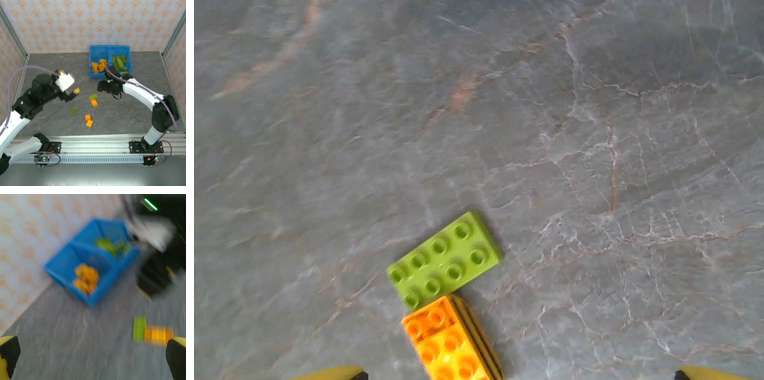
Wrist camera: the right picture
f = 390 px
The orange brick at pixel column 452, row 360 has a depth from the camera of 208 millimetres.
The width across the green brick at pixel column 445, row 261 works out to 32 millimetres.
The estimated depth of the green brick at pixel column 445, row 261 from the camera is 214 millimetres.
